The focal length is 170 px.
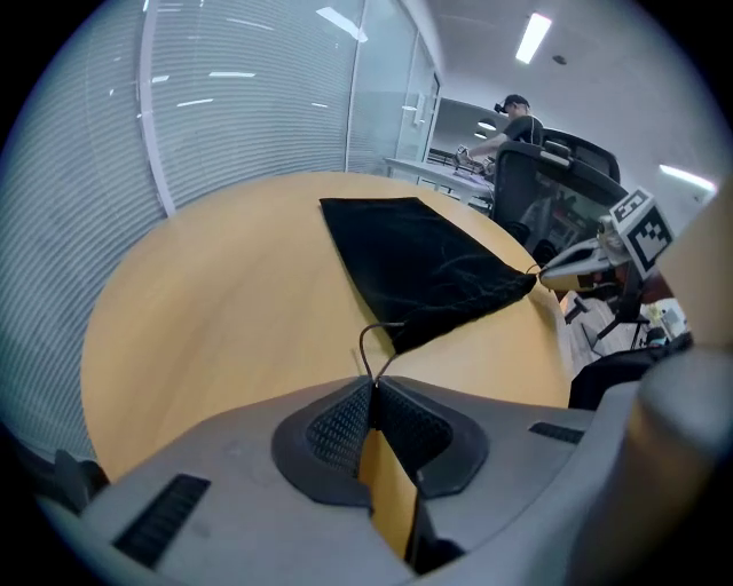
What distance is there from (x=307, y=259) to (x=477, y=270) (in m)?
0.23

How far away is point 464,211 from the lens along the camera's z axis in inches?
17.69

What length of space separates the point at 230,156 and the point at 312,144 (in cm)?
46.9

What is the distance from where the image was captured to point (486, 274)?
0.22 metres

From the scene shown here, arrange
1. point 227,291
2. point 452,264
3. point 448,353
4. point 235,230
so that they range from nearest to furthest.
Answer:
point 448,353, point 227,291, point 452,264, point 235,230

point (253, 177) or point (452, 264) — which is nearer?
point (452, 264)

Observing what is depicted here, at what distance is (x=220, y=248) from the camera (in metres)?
0.21

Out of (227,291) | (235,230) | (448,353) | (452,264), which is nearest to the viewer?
(448,353)

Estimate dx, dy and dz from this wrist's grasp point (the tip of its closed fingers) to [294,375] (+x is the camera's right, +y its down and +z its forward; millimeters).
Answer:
(-61, 9, 3)

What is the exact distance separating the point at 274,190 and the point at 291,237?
0.32 m

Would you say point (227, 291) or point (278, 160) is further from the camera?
point (278, 160)

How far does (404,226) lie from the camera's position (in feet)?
0.95

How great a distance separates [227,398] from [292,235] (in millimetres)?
225

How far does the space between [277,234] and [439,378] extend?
0.28 meters

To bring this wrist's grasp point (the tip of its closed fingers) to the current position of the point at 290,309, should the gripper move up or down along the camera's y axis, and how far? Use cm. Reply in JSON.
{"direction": "up", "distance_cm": 3.6}

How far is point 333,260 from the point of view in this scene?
210 mm

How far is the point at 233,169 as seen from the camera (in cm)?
48.5

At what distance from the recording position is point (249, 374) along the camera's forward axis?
0.11 metres

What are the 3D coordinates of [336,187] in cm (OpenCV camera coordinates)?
(-9.5, -31.0, 46.7)

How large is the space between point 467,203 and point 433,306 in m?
1.21

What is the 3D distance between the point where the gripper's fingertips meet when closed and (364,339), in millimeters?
35

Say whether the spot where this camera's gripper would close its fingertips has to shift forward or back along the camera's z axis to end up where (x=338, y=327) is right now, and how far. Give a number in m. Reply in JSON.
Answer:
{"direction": "forward", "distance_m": 0.035}

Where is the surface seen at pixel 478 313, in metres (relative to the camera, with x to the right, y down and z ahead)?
(0.119, 0.024, 0.169)

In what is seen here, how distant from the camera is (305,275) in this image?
7.38 inches

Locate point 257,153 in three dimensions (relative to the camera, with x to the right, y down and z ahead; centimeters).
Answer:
(-46.2, -57.2, 53.4)

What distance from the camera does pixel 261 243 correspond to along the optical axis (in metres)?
0.23

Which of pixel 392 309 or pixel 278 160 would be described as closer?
pixel 392 309
